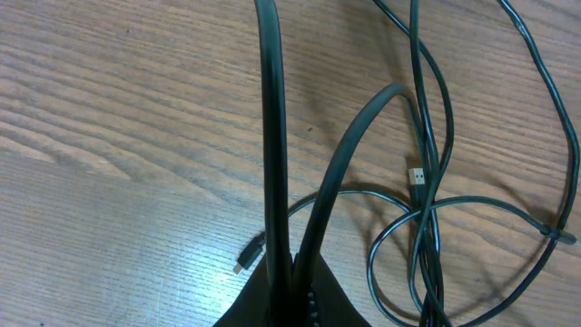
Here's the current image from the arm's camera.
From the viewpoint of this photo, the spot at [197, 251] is 23.3 cm away.
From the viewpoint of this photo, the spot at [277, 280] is 7.4 cm away.
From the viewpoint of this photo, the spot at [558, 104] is 23.5 cm away.
